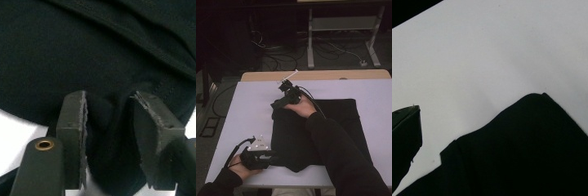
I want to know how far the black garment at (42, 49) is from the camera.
approx. 11.9cm
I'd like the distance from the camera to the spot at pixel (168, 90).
approx. 10.9cm
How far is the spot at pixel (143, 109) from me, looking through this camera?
approx. 8.4cm
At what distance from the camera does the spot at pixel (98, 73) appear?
approx. 11.3cm
